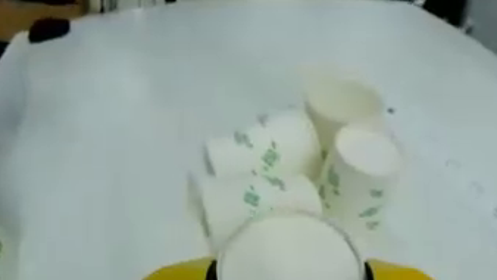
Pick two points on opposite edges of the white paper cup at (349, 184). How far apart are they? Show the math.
Physical span ≈ 5.4 cm
Edges: (320, 175), (389, 198)
Span in pixels = √((389 − 320)² + (198 − 175)²) = 73 px
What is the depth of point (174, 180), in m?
0.272
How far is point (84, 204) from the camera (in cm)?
23.0
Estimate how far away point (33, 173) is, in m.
0.239
